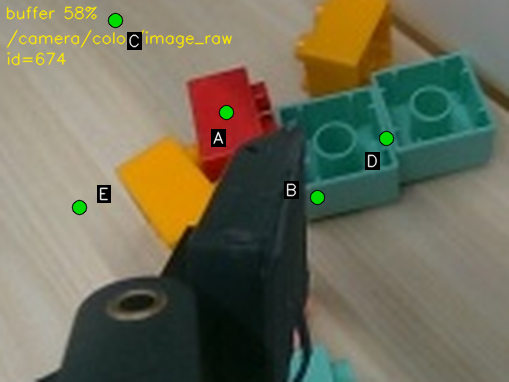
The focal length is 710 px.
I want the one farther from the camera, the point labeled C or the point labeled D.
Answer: The farther one is the point labeled C.
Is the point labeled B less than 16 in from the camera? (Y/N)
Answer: Y.
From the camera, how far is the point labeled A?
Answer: Maybe 8.4 in.
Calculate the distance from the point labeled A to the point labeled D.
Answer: Roughly 1.9 in in a straight line.
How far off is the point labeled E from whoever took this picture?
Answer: Depth: 9.6 in.
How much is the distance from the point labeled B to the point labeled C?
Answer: 5.0 in or so.
